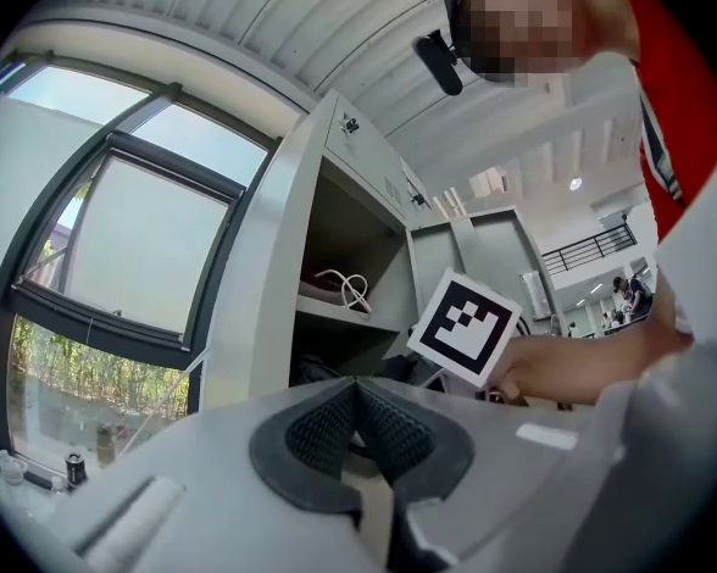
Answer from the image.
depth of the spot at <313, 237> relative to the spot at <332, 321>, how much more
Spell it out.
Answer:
eighteen centimetres
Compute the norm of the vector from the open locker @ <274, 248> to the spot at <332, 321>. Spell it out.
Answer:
fifteen centimetres
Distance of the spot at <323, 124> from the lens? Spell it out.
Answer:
twenty-eight centimetres
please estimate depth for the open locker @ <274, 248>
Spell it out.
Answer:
fourteen centimetres
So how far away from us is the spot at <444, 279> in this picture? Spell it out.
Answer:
thirteen centimetres
